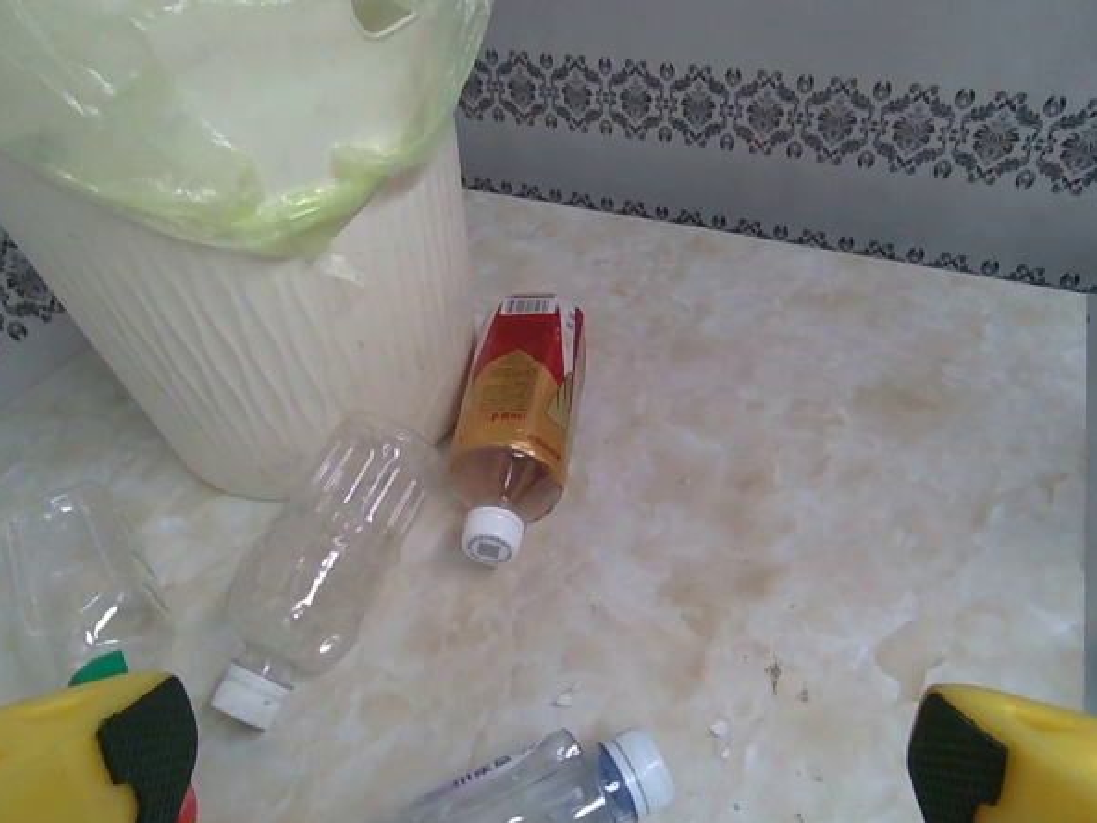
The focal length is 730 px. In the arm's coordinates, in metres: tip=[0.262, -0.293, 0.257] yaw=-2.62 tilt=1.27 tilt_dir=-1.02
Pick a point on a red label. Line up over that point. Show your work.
Red label: pixel (518, 407)
Where the gripper would land: below the image
Offset right in the image ~ -0.031 m
Offset up in the image ~ 0.261 m
Image right, in the arm's axes = (cos(yaw), sin(yaw)) = (cos(-2.62), sin(-2.62)) = (-0.867, -0.498)
Image up, in the arm's axes = (-sin(yaw), cos(yaw)) = (0.498, -0.867)
Move = offset right * image right + offset up * image up = -0.031 * (-0.867, -0.498) + 0.261 * (0.498, -0.867) = (0.157, -0.211) m
Target = tip + move = (0.262, -0.293) + (0.157, -0.211) = (0.419, -0.504) m
Length of the move = sqrt(0.157**2 + (-0.211)**2) = 0.263 m
Already lined up (within 0.02 m)? 0.263 >= 0.02, so no
